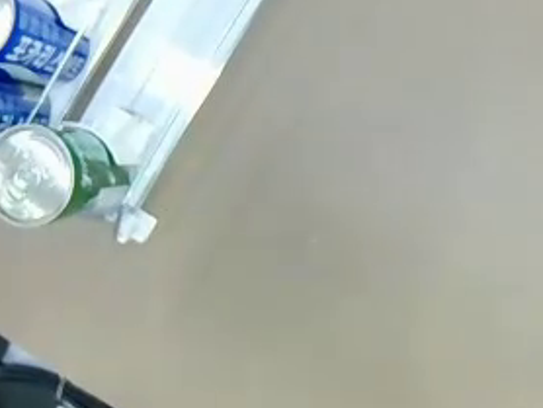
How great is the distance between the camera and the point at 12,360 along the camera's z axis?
0.652m

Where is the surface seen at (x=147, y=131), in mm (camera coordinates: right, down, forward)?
(-83, -48, 471)

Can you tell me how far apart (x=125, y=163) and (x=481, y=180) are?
9.48 inches

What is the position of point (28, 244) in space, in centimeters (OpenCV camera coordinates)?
(-17.8, 2.9, 49.9)

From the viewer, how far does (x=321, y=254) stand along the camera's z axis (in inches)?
19.06

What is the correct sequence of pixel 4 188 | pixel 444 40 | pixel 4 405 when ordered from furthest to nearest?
pixel 4 405 > pixel 444 40 > pixel 4 188

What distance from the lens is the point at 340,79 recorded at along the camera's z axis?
1.556 ft

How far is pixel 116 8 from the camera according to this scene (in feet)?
1.553

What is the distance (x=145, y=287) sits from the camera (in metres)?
0.494

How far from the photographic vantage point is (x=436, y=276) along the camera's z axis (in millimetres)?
480

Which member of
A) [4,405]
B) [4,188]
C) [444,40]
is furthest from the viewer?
[4,405]

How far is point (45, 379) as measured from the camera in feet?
2.099

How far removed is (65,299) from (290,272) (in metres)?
0.164

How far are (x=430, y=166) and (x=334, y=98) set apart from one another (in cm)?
8.0

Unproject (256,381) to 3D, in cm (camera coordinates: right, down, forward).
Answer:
(-1.2, 12.5, 49.4)

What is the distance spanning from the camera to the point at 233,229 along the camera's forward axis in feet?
1.598

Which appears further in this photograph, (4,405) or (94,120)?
(4,405)

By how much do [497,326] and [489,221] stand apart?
76 mm

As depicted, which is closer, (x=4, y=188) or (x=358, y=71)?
(x=4, y=188)

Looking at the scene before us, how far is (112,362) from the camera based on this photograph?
50.0cm

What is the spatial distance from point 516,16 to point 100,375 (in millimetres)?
392

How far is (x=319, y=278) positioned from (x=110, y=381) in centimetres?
17.1

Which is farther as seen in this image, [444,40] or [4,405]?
[4,405]
